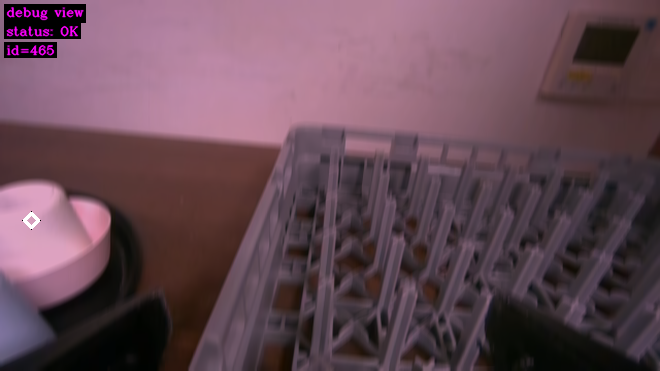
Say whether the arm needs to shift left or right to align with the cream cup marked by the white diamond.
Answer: left
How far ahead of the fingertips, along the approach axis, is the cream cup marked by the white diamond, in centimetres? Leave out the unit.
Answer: 14.8
